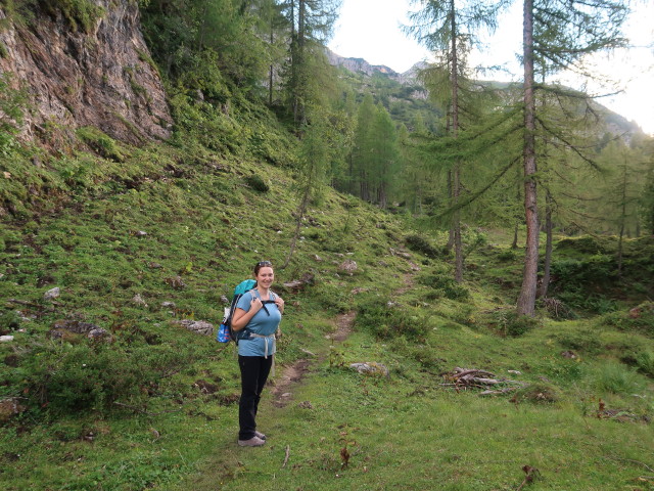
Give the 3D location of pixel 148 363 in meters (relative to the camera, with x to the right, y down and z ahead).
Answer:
(-3.08, 2.04, 5.68)

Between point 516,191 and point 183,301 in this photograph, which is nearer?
point 183,301

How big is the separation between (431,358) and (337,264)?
28.8 ft

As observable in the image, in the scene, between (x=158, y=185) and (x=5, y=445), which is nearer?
(x=5, y=445)

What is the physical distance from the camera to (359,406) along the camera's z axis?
21.0 ft

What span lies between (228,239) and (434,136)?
12143 millimetres

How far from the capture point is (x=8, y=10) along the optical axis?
11086mm

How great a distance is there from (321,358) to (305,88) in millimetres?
30936

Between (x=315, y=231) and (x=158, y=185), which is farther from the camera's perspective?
(x=315, y=231)

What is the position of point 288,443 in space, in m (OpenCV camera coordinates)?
(-0.58, 2.98, 4.96)

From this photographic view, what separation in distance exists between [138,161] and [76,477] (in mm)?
14230

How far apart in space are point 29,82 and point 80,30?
188 inches

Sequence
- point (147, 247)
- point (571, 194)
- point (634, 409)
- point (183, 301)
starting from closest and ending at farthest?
point (634, 409), point (183, 301), point (147, 247), point (571, 194)

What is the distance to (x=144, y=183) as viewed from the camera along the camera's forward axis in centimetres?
1403

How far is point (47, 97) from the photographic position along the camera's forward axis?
11922 millimetres

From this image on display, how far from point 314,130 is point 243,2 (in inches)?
1012

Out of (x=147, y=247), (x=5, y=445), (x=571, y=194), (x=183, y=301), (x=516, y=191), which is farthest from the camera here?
(x=571, y=194)

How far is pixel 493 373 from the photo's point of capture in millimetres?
8055

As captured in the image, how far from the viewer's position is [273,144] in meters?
28.6

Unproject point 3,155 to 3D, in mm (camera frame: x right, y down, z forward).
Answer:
(-9244, -2556, 9414)

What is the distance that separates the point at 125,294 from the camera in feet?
27.3

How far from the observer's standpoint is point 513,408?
17.5 feet

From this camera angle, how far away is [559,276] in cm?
2227
